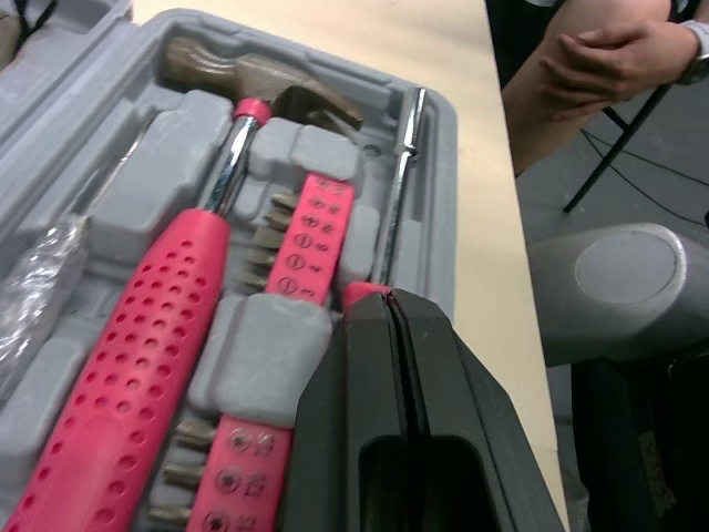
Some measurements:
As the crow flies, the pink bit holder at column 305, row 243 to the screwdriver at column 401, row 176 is 4.7cm.
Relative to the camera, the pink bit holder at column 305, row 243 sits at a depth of 12.1cm.
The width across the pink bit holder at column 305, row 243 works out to 1.6cm.
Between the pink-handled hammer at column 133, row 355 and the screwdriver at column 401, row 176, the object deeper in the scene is the screwdriver.
